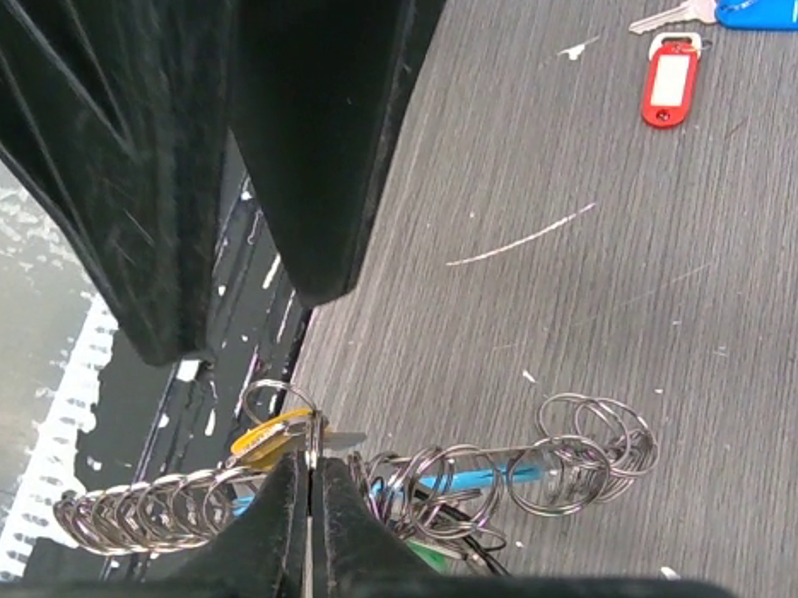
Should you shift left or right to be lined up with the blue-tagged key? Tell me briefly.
Looks like right.
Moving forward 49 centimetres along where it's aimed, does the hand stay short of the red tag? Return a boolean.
False
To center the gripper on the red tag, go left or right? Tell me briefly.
Right for the red tag.
